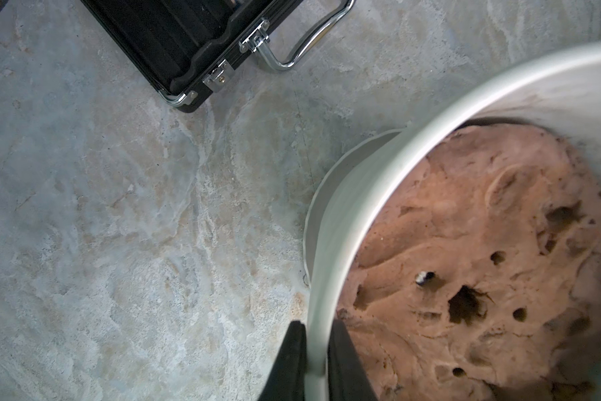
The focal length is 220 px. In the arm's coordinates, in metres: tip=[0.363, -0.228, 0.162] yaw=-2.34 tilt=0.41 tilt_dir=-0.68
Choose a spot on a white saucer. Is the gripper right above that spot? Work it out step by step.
White saucer: pixel (346, 156)
Spot straight below the gripper: (317, 330)
Gap right in the image ≈ 0.026 m
Gap up in the image ≈ 0.088 m
Image right, in the arm's axes = (cos(yaw), sin(yaw)) = (cos(-2.34), sin(-2.34)) = (-0.696, -0.718)
Image up, in the arm's axes = (-sin(yaw), cos(yaw)) = (0.718, -0.696)
Move = gap right × image right + gap up × image up = 0.026 × (-0.696, -0.718) + 0.088 × (0.718, -0.696) = (0.045, -0.080) m
New position = tip + move = (0.363, -0.228) + (0.045, -0.080) = (0.408, -0.308) m
Length of the move = √(0.045² + (-0.080)²) = 0.092 m
Lined up (within 0.02 m)? 0.092 ≥ 0.02, so no
